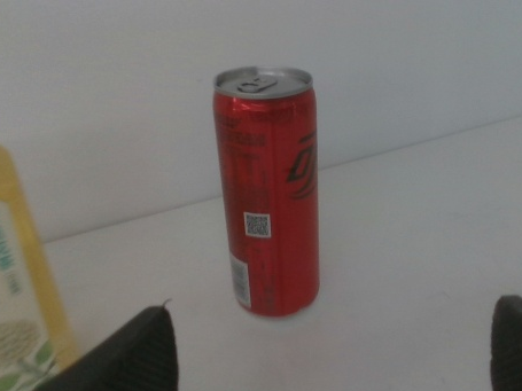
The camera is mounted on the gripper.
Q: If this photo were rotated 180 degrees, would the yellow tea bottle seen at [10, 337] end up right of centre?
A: Yes
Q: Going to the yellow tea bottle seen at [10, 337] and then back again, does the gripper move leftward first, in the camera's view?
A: Yes
